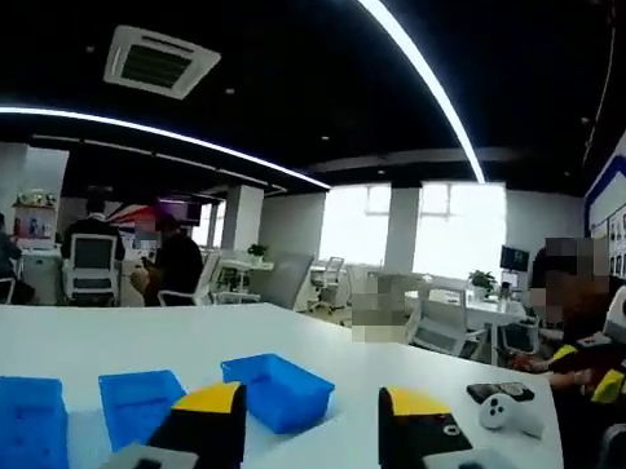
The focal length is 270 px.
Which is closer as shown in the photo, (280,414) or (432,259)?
(280,414)

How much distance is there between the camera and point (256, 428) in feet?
1.018

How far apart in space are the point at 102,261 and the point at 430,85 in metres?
3.194

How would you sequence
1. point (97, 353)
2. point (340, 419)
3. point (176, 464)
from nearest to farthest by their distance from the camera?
1. point (176, 464)
2. point (340, 419)
3. point (97, 353)

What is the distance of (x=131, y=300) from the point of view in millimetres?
2108

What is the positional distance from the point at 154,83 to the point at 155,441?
2.833m

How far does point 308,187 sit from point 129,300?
4.300 m

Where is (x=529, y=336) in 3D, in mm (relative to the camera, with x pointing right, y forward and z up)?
(1809, 1611, -770)

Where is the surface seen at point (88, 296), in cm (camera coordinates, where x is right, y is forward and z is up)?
(-193.6, 172.0, -46.7)

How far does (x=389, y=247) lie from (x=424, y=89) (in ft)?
9.991

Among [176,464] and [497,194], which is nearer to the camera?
[176,464]

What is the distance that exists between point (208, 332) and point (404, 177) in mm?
4841

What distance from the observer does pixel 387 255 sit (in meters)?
4.863

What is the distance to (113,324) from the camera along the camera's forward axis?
0.586 metres

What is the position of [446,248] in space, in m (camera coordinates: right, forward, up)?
(2.322, 4.343, -0.198)

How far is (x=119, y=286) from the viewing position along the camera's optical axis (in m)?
2.038

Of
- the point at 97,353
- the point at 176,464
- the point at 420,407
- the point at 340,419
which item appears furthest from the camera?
the point at 97,353

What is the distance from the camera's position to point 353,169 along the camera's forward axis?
499.9 centimetres

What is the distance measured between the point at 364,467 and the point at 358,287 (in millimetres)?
4359

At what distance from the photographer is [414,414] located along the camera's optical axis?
2.87 inches

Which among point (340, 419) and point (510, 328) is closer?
point (340, 419)

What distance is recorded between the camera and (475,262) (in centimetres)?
399.3

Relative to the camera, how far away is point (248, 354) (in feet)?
1.948
